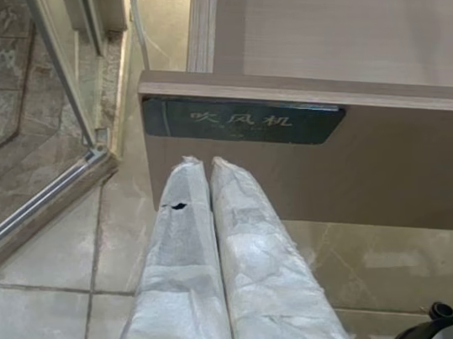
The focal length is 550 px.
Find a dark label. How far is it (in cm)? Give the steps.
Location: (243, 121)
Opposite edges: (142, 115), (337, 126)
Apparent span = √((337 - 142)² + (126 - 115)²) = 195 px
Real span ≈ 9.1 cm
Depth = focal length · real span / apparent span = 550 · 9.1 / 195 = 25.7 cm
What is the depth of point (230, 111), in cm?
24.5
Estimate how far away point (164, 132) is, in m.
0.263
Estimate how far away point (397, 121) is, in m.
0.249
